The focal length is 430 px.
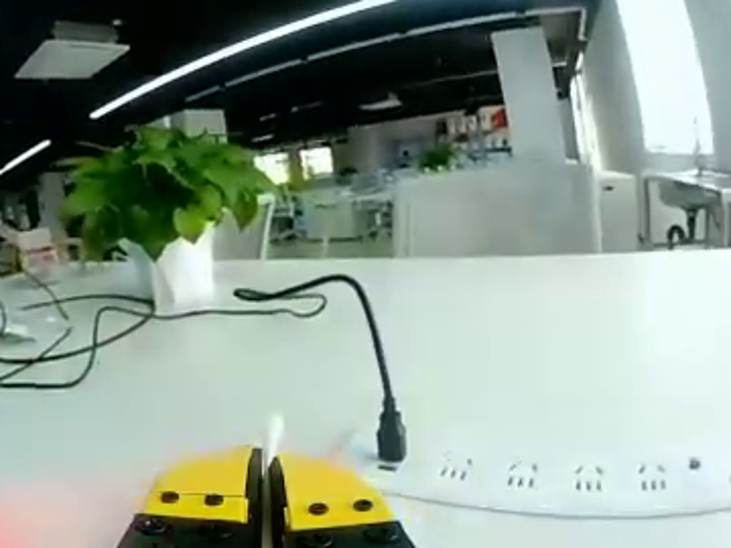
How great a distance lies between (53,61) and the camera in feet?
9.219

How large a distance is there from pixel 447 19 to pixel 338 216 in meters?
2.581

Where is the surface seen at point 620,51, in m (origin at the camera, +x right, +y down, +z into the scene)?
(2.705, -2.117, 3.375)

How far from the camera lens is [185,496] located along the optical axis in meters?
0.077

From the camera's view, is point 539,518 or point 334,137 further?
point 334,137

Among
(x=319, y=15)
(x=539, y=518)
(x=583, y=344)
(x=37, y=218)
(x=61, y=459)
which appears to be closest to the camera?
(x=539, y=518)

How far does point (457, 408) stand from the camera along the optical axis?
31.4cm

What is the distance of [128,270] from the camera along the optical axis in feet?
3.380

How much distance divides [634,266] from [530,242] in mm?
261

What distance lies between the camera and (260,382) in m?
0.386

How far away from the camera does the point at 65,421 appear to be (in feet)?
1.000

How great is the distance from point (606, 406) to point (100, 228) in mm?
689

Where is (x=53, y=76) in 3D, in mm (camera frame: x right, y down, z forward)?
(-3016, -1967, 3094)

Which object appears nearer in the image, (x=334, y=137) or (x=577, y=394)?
(x=577, y=394)

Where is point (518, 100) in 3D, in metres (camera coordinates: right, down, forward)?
(1.911, -2.006, 4.643)

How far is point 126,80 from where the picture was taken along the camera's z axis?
4.002m

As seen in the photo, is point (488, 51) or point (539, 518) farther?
point (488, 51)

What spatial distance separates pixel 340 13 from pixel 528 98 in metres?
2.495

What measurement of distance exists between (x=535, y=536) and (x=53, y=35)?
4.021 meters

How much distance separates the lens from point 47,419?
304mm

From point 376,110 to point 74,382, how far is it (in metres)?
5.605

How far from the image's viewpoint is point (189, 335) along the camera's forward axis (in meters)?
0.525

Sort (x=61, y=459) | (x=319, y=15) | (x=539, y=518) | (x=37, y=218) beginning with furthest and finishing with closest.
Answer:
(x=37, y=218) → (x=319, y=15) → (x=61, y=459) → (x=539, y=518)
